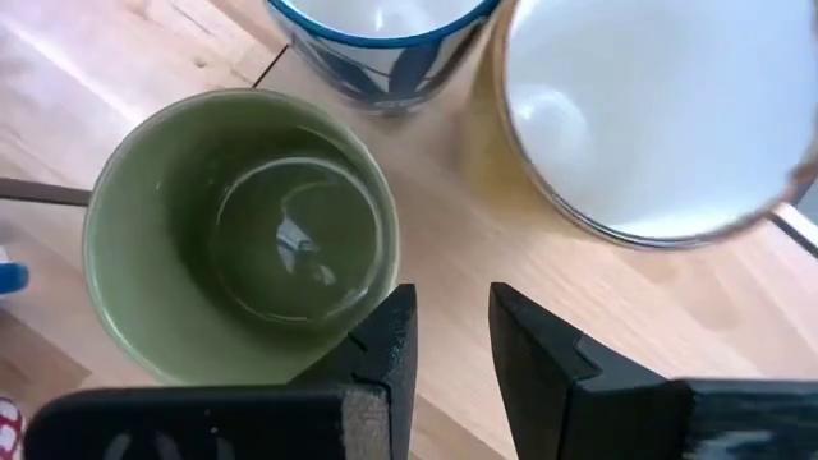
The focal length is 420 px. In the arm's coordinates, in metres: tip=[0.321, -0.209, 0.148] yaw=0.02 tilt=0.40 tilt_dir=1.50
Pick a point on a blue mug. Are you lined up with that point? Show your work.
Blue mug: pixel (385, 46)
Spot straight below the gripper: (427, 275)
Offset right in the picture ≈ -0.020 m
Offset up in the picture ≈ 0.067 m
Picture right, in the arm's axes = (cos(yaw), sin(yaw)) = (cos(0.02), sin(0.02)) = (1.000, 0.020)
Picture up, in the arm's axes = (-sin(yaw), cos(yaw)) = (-0.020, 1.000)
Move = offset right × picture right + offset up × picture up = -0.020 × (1.000, 0.020) + 0.067 × (-0.020, 1.000) = (-0.021, 0.067) m
New position = tip + move = (0.321, -0.209) + (-0.021, 0.067) = (0.300, -0.142) m
Length of the move = √((-0.021)² + 0.067²) = 0.070 m
Lined up (within 0.02 m)? 0.070 ≥ 0.02, so no
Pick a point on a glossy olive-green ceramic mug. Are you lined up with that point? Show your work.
Glossy olive-green ceramic mug: pixel (239, 249)
Spot straight below the gripper: (427, 275)
Offset right in the picture ≈ -0.097 m
Offset up in the picture ≈ 0.013 m
Picture right, in the arm's axes = (cos(yaw), sin(yaw)) = (cos(0.02), sin(0.02)) = (1.000, 0.020)
Picture up, in the arm's axes = (-sin(yaw), cos(yaw)) = (-0.020, 1.000)
Move = offset right × picture right + offset up × picture up = -0.097 × (1.000, 0.020) + 0.013 × (-0.020, 1.000) = (-0.097, 0.011) m
New position = tip + move = (0.321, -0.209) + (-0.097, 0.011) = (0.224, -0.198) m
Length of the move = √((-0.097)² + 0.011²) = 0.098 m
Lined up (within 0.02 m)? 0.098 ≥ 0.02, so no
